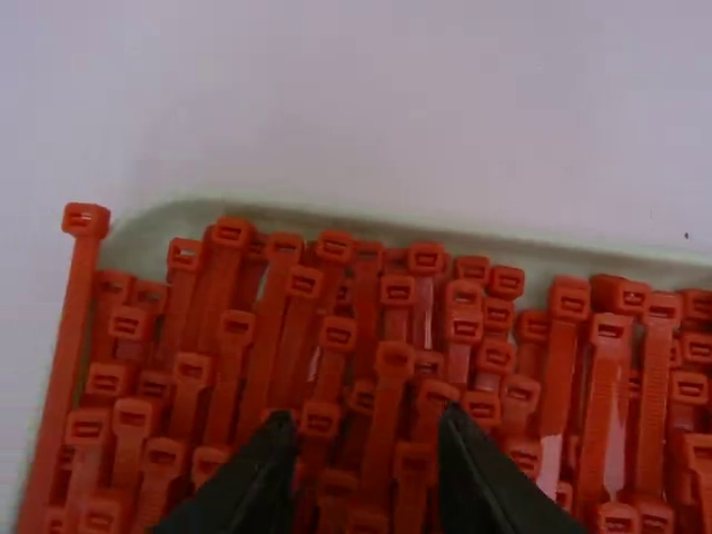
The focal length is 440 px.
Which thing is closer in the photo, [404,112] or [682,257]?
[682,257]

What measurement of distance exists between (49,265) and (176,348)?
5.0 cm

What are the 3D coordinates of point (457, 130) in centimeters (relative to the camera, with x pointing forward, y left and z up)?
(13.6, -2.9, 4.4)

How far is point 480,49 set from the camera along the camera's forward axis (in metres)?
0.143

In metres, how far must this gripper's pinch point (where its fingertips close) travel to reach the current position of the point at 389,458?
0.013

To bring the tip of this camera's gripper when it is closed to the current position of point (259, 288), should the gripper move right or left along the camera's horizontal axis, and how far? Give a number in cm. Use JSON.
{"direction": "left", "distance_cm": 2.9}

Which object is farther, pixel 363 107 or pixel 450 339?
pixel 363 107

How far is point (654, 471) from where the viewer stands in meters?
0.104

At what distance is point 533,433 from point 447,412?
0.033 metres

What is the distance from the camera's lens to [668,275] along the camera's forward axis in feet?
0.383

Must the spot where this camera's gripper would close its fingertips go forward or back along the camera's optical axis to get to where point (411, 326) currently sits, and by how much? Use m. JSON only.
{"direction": "forward", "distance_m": 0.018}

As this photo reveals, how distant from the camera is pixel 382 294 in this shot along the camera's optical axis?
0.112 m

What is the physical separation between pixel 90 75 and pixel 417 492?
0.514 ft

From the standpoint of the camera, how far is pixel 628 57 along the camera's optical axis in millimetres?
144

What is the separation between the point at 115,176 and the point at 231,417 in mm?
82

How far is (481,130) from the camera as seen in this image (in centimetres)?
13.7

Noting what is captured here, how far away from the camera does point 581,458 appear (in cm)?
10.5

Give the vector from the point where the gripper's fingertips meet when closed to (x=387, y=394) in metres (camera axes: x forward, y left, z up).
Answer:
(0.009, -0.005, 0.005)

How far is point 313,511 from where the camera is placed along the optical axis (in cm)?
10.0

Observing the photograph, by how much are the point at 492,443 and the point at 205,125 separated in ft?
0.397

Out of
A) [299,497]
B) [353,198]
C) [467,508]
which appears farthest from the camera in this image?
[353,198]

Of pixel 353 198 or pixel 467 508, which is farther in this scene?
pixel 353 198

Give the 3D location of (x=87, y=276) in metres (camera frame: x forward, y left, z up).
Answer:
(0.108, 0.070, -0.001)

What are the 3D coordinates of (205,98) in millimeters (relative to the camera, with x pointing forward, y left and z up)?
(138, 51, 55)

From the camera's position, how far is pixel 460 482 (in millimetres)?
75

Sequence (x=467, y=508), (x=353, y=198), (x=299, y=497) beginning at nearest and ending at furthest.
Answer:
(x=467, y=508) < (x=299, y=497) < (x=353, y=198)

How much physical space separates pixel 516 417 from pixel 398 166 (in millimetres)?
78
